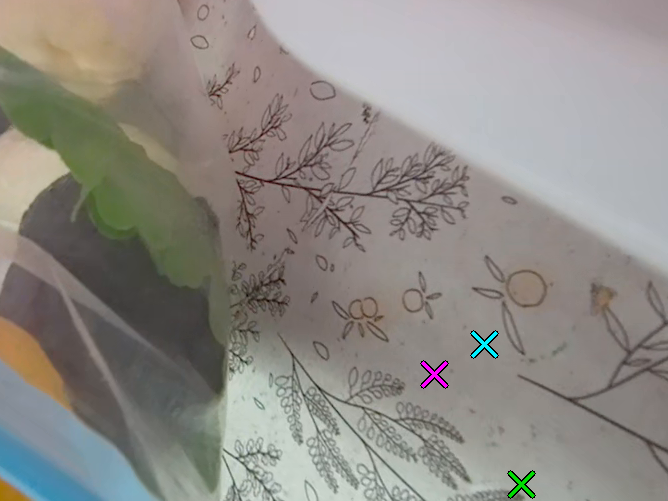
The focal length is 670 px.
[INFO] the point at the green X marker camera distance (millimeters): 163
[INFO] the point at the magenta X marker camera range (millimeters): 178
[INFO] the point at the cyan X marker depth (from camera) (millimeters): 172
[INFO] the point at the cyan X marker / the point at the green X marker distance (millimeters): 29
